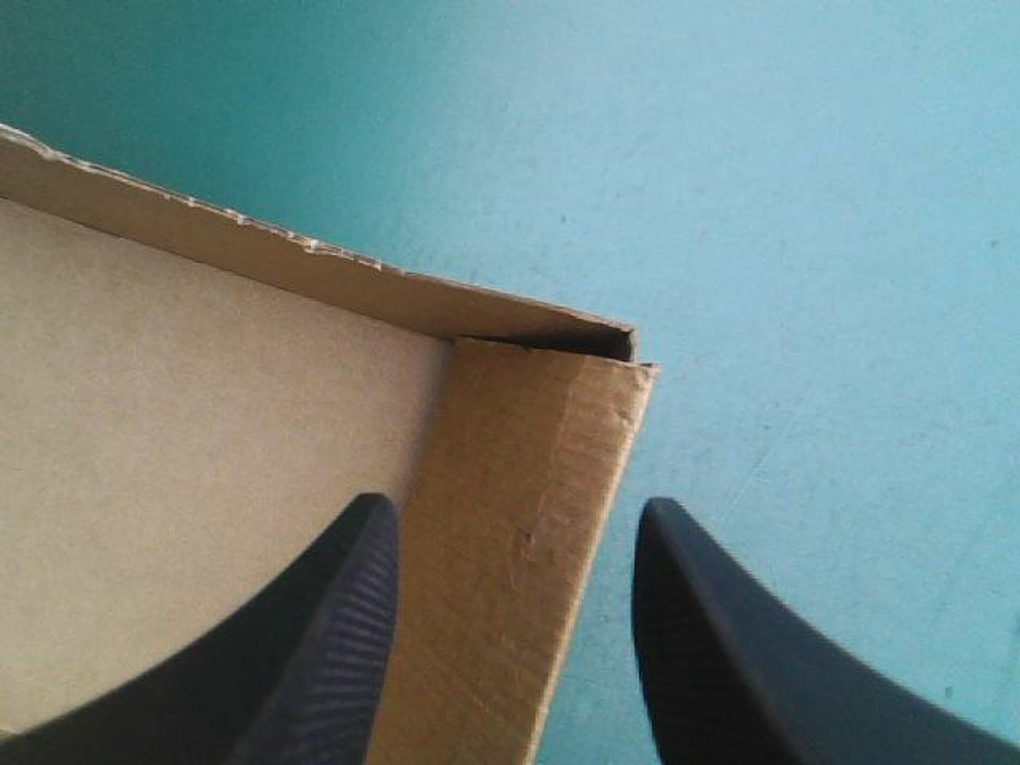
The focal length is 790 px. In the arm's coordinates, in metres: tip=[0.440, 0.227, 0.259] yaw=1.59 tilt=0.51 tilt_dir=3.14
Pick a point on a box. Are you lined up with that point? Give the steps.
Box: pixel (217, 373)
Spot straight below the gripper: (505, 513)
Gap right in the image ≈ -0.105 m
Gap up in the image ≈ 0.044 m
Image right, in the arm's axes = (cos(yaw), sin(yaw)) = (cos(1.59), sin(1.59)) = (-0.019, 1.000)
Image up, in the arm's axes = (-sin(yaw), cos(yaw)) = (-1.000, -0.019)
Move = gap right · image right + gap up · image up = -0.105 · (-0.019, 1.000) + 0.044 · (-1.000, -0.019) = (-0.042, -0.106) m
Target = tip + move = (0.440, 0.227) + (-0.042, -0.106) = (0.398, 0.121) m
Distance to move = √((-0.042)² + (-0.106)²) = 0.114 m
Lined up (within 0.02 m)? 0.114 ≥ 0.02, so no
